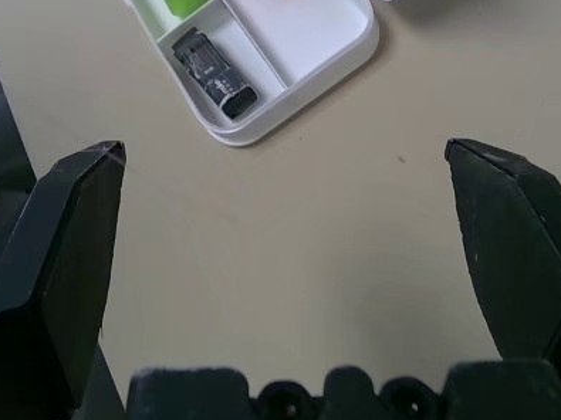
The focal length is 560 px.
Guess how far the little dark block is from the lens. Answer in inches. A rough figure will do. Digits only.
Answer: 9
